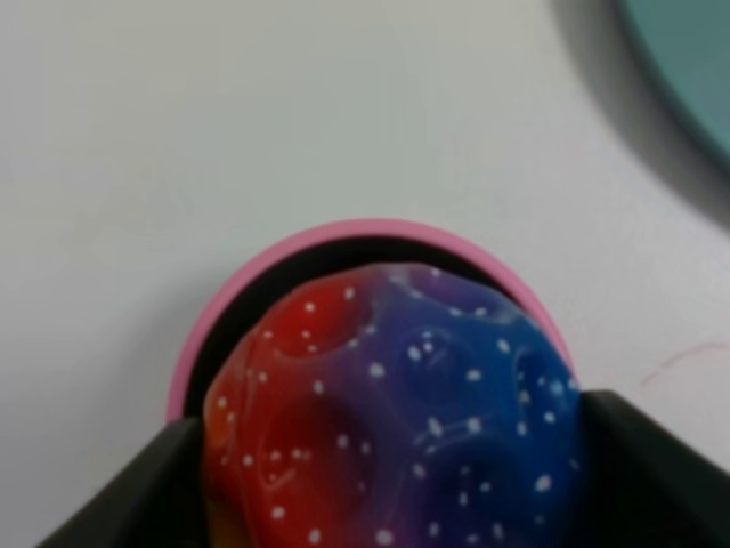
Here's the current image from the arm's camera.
Query: What's the length of the vector from the surface at column 664, row 417 to the surface at column 512, row 136? A rough figure will do.
Result: 4 inches
Query: please estimate depth for the surface at column 627, row 190
A rough figure will do.
Result: 8 inches
Query: Camera distance of the surface at column 702, row 61? A rough figure will do.
Result: 8 inches
Query: Depth reading at the surface at column 92, row 364? A rough figure will do.
Result: 8 inches
